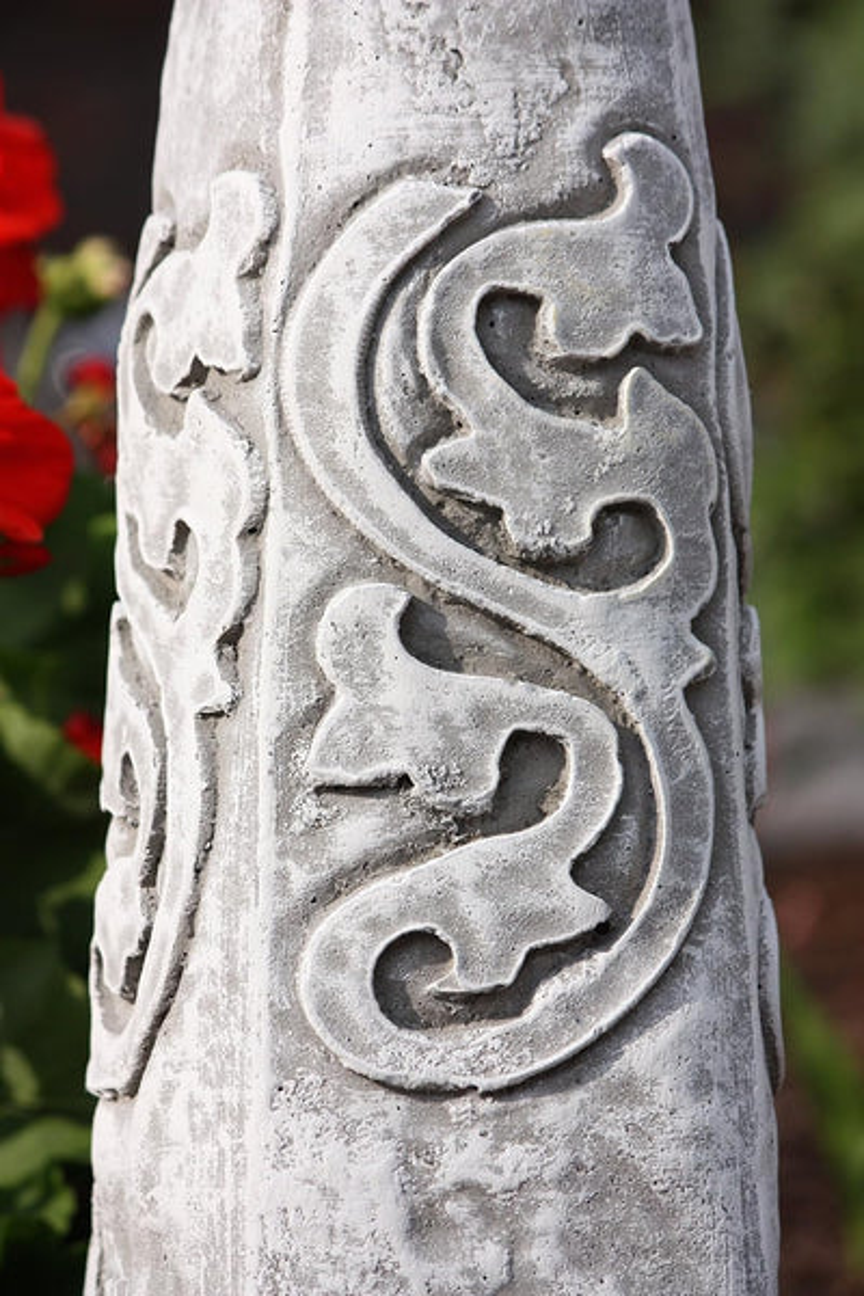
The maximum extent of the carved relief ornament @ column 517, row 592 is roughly 6.3 inches.
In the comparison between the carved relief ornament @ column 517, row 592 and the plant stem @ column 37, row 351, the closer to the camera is the carved relief ornament.
